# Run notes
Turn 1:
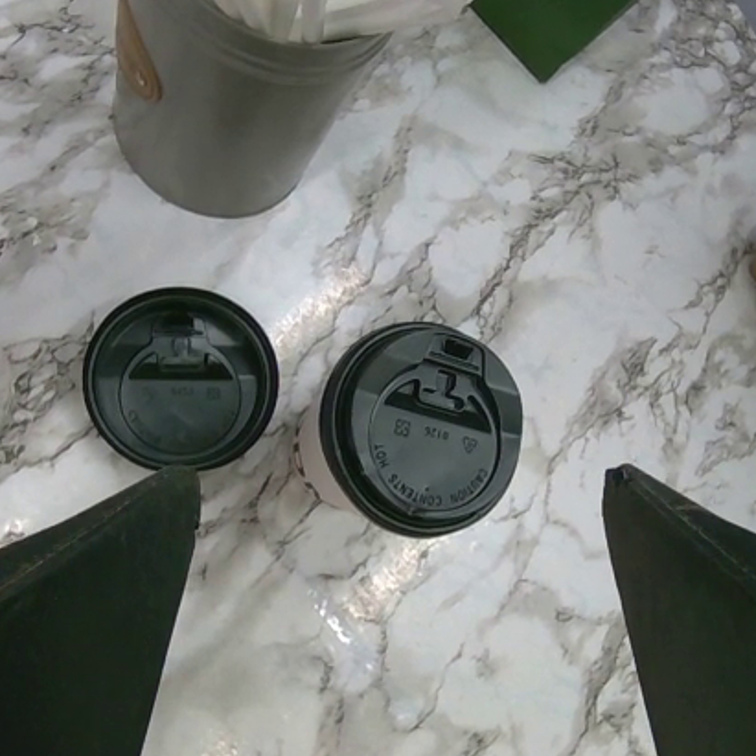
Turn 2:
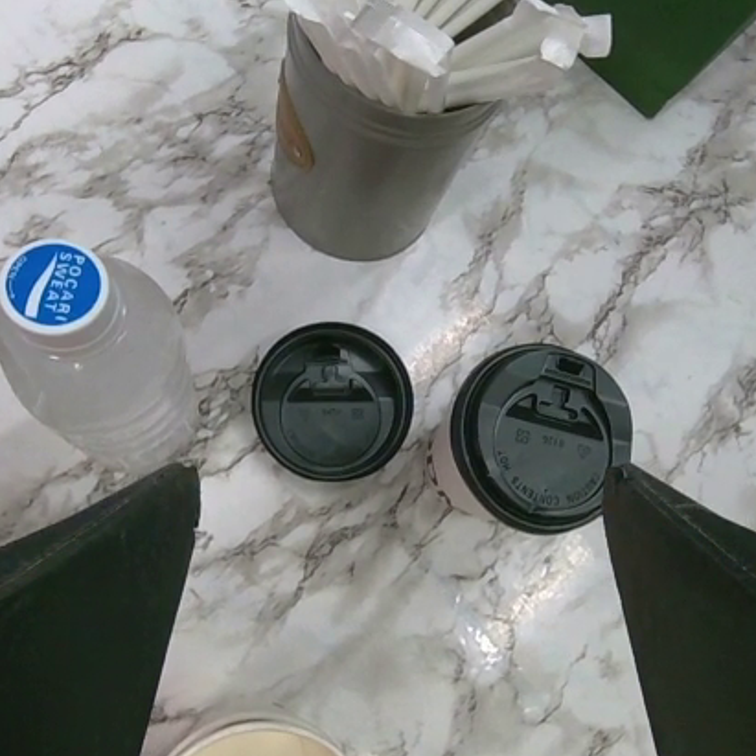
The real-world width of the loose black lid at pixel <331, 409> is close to 9 cm.
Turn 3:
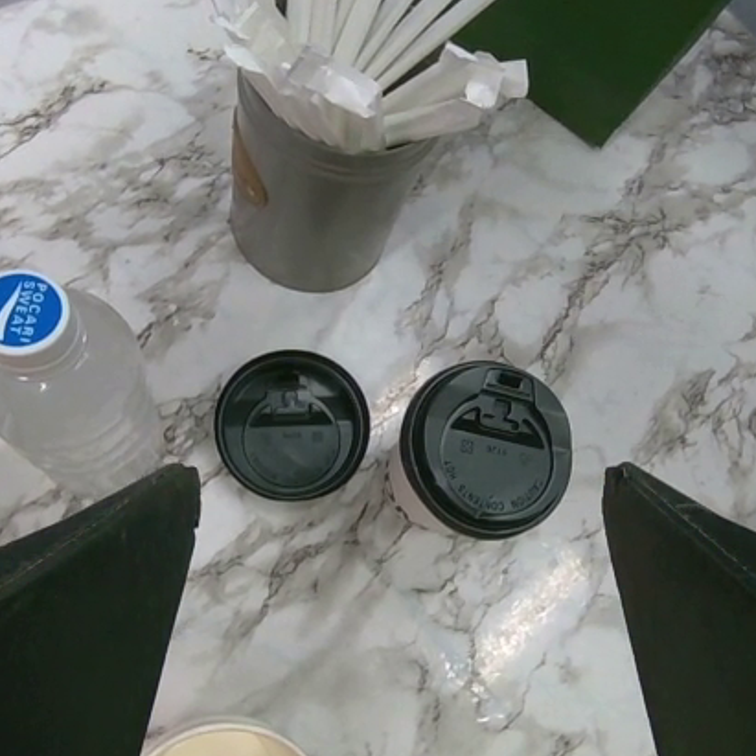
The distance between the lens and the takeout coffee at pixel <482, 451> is 35 cm.
